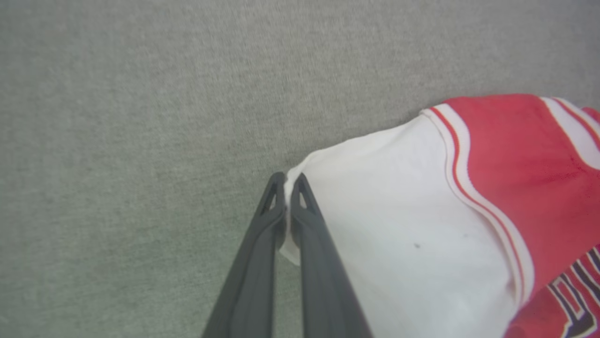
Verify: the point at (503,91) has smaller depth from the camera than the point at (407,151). No
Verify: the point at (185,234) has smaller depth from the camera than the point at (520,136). Yes
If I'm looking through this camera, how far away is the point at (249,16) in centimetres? 15.2
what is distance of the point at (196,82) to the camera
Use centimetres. 14.0
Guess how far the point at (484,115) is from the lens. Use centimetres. 15.5
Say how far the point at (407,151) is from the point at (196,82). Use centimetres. 13.9
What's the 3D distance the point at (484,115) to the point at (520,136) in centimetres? 3.0
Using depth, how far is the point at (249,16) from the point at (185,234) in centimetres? 14.5
